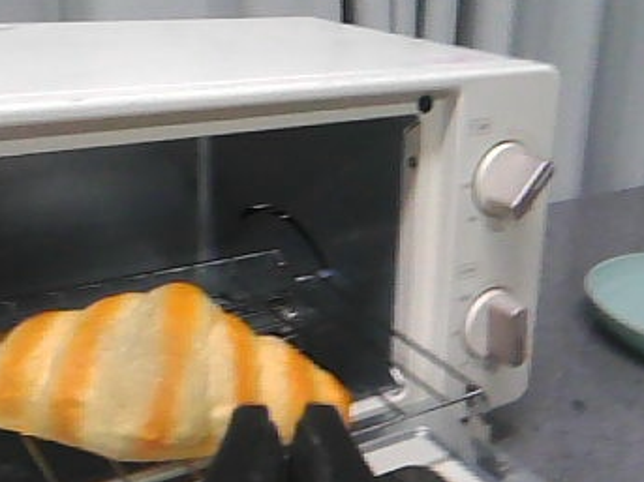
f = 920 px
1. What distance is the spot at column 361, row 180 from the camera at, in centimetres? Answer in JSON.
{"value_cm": 44.0}
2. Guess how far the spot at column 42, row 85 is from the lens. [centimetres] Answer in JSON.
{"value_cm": 31.8}
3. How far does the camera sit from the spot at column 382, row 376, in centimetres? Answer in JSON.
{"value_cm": 44.7}
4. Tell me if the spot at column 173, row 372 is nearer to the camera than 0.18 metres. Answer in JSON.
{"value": false}
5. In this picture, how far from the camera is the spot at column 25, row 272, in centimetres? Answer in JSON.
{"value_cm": 50.7}
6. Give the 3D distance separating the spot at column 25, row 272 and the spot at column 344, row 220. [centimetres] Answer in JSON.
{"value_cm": 18.4}
